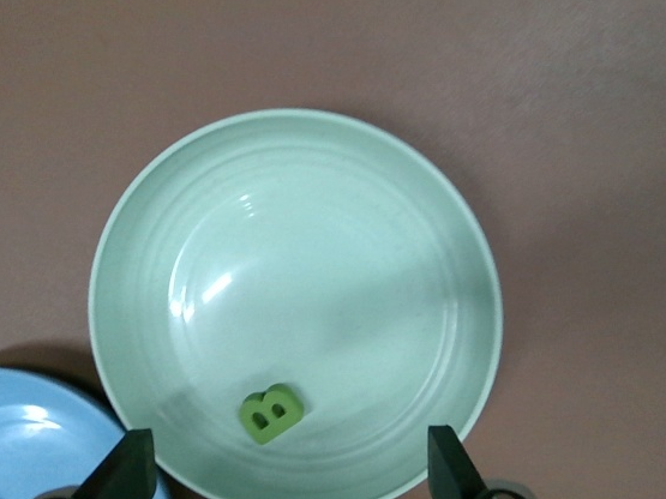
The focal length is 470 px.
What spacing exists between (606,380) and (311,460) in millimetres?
157

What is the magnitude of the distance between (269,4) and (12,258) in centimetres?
19.9

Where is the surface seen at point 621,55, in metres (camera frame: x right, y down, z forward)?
(0.135, -0.091, 0.221)

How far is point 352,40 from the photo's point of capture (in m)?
0.23

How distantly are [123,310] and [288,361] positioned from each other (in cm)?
9.0

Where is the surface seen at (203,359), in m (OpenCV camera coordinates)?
(-0.070, 0.059, 0.247)

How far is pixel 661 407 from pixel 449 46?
8.23 inches

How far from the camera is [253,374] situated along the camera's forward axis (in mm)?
245

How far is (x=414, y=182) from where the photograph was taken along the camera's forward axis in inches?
8.47

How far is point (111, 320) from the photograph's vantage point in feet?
0.76

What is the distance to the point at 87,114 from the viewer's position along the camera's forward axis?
247 millimetres

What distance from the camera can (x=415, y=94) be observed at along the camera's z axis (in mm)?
231

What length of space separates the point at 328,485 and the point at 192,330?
0.353 feet

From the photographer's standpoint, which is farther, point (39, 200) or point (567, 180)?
point (39, 200)

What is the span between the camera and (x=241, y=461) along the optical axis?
24.3 cm

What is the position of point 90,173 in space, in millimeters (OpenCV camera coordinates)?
(-132, -42, 250)

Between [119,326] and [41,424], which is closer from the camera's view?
[119,326]

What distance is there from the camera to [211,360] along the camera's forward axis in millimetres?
247

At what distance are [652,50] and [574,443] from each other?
195mm

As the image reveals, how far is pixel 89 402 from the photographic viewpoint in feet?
0.77
